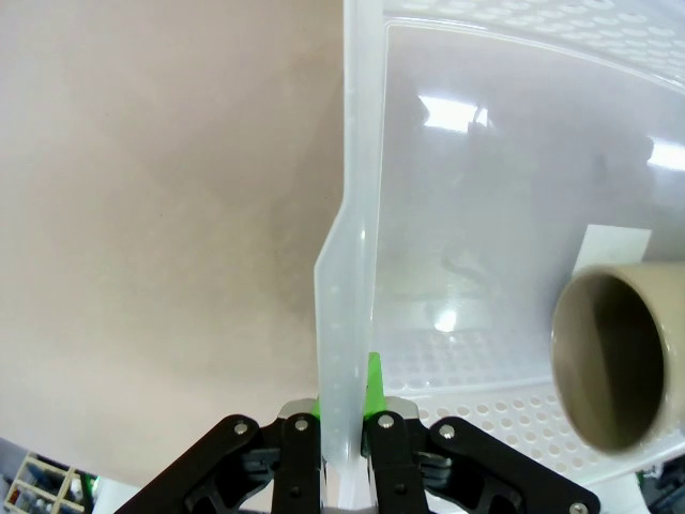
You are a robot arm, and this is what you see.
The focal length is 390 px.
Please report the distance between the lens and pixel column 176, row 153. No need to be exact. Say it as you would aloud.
fourteen centimetres

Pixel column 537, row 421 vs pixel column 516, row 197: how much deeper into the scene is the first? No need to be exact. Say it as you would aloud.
four centimetres

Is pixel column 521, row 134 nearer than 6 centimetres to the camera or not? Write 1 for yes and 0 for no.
0

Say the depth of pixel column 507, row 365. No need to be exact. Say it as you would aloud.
twenty centimetres

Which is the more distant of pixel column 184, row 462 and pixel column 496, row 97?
pixel column 496, row 97

